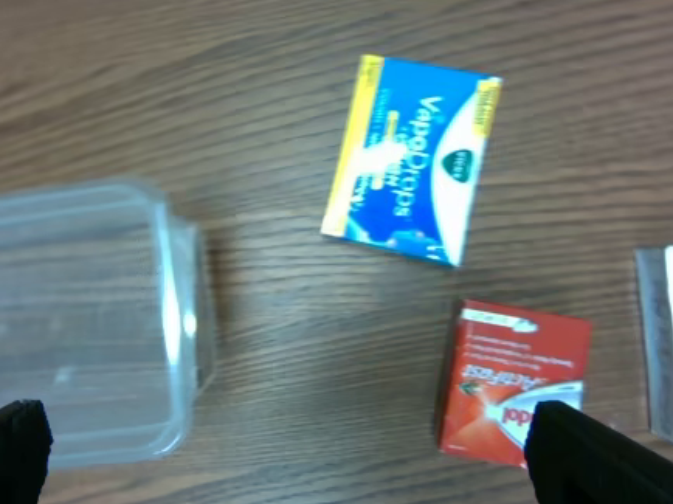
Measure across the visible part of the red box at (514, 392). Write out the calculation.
True span ≈ 8.5 cm
Edge pixels: (504, 463), (526, 310)
Apparent span = sqrt((526 - 504)^2 + (463 - 310)^2) = 155 px
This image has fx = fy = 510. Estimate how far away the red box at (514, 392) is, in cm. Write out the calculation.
Depth = focal length * true span / apparent span = 510 * 8.5 / 155 = 28.0 cm
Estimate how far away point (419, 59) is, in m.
0.33
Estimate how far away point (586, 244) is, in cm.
30.5
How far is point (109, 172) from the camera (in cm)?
34.8
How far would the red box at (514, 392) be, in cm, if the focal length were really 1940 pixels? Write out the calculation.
Depth = focal length * true span / apparent span = 1940 * 8.5 / 155 = 106.4 cm
